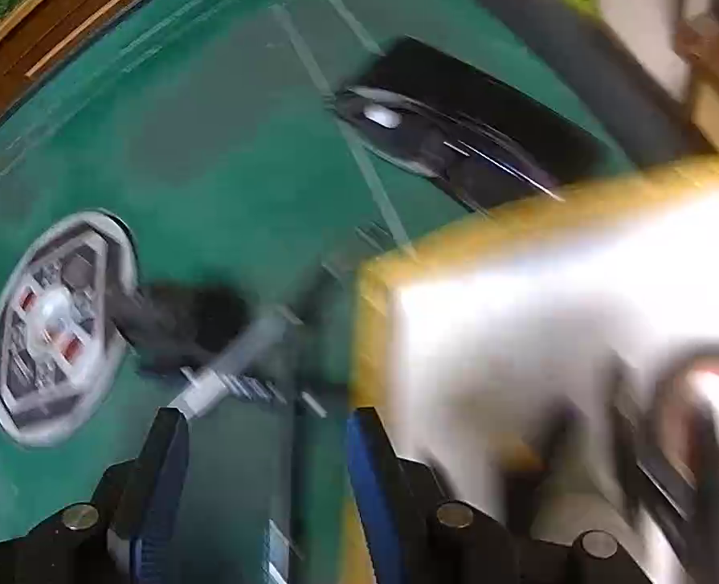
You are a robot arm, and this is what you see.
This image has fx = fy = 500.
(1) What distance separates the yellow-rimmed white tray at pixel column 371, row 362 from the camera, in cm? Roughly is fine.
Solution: 20 centimeters.
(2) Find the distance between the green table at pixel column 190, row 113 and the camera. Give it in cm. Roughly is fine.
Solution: 36 centimeters.
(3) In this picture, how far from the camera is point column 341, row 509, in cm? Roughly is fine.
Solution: 21 centimeters.
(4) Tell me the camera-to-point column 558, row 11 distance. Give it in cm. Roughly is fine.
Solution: 27 centimeters.
